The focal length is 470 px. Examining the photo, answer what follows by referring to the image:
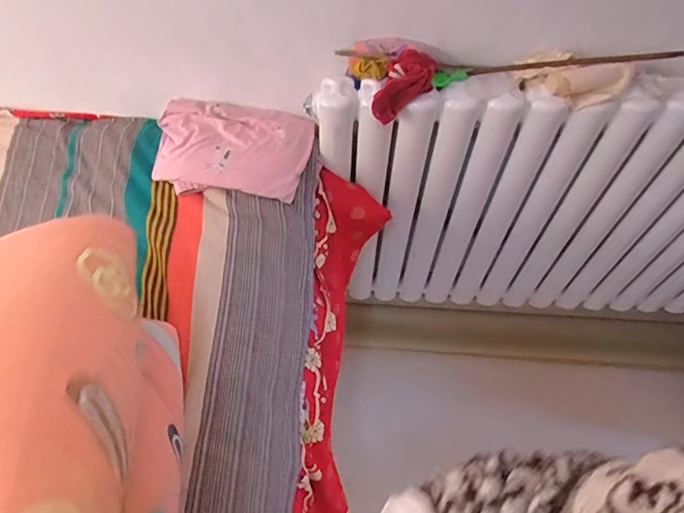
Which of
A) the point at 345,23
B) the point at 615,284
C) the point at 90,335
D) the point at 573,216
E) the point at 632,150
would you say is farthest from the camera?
the point at 615,284

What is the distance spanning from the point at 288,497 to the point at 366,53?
0.697 m

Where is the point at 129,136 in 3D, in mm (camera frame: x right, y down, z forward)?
(-405, -229, 862)

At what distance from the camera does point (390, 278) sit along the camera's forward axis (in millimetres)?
1216

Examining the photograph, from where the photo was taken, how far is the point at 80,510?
0.333 metres

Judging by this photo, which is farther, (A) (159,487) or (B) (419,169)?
(B) (419,169)

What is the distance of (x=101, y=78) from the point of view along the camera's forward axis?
2.761ft

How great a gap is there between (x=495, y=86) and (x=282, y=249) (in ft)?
1.380

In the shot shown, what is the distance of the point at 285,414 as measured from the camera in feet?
2.266

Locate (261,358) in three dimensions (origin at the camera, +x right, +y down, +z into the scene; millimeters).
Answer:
(-122, 153, 695)

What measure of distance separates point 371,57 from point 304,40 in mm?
116

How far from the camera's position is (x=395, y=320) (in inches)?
52.85

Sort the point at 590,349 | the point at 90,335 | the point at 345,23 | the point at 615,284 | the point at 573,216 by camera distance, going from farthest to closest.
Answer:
the point at 590,349 → the point at 615,284 → the point at 573,216 → the point at 345,23 → the point at 90,335

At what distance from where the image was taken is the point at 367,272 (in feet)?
3.915

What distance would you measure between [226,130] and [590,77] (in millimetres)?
599

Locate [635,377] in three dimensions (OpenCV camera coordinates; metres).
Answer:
(0.803, 0.335, 1.371)

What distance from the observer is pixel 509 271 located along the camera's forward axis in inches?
46.91

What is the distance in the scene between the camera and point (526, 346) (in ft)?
4.536

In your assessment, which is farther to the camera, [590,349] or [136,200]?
[590,349]

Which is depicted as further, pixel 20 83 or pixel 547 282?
pixel 547 282

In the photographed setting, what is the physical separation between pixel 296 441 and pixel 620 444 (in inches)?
45.81

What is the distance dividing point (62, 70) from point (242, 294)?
21.55 inches

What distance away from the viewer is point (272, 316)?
2.400 feet
